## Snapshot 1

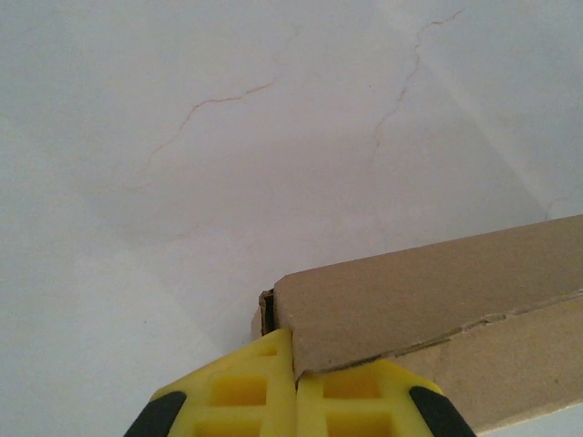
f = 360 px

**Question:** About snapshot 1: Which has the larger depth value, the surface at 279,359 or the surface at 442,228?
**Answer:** The surface at 442,228

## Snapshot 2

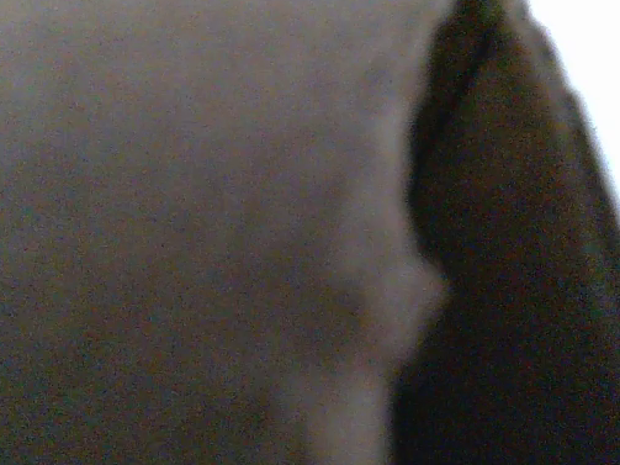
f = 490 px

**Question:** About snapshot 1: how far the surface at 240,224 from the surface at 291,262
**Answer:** Roughly 4.9 cm

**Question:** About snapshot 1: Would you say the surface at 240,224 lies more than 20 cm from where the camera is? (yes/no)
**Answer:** Yes

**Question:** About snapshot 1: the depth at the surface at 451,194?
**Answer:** Roughly 30.6 cm

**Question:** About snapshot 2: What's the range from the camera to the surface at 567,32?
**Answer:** Roughly 28.5 cm

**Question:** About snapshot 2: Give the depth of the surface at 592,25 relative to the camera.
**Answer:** Roughly 29.1 cm

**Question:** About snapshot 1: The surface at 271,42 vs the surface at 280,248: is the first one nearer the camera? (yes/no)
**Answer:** No

